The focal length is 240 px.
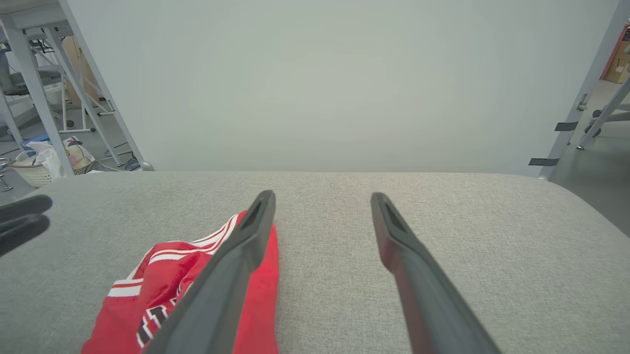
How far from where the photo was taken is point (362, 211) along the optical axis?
347 millimetres

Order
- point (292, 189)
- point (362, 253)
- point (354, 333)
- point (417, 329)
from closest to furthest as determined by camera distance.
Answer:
point (417, 329) < point (354, 333) < point (362, 253) < point (292, 189)

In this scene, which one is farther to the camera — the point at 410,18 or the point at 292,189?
the point at 410,18

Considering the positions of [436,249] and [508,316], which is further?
[436,249]

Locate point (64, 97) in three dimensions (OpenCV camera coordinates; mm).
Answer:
(-2153, -676, 1976)

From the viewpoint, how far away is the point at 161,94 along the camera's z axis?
2.162ft

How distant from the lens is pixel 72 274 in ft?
0.93

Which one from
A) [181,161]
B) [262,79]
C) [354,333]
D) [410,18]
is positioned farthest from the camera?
[181,161]

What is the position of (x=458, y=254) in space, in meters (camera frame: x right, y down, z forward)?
(0.166, 0.091, 0.275)

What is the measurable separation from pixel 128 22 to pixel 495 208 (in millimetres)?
853

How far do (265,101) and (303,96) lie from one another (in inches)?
3.99

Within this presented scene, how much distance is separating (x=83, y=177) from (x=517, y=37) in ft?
3.17

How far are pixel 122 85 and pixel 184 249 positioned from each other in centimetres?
66.9

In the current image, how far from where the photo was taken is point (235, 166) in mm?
758

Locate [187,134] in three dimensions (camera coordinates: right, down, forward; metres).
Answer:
(-0.381, -0.125, 0.722)

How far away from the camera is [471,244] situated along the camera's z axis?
28.7cm

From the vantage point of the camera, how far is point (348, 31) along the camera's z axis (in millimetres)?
497

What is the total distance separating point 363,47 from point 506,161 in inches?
17.88

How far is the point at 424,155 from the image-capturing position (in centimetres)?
62.2

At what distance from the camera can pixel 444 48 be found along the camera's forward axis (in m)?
0.48

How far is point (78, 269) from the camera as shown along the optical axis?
28.8cm

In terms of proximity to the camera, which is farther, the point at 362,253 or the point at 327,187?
the point at 327,187

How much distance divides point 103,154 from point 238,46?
5.091 feet
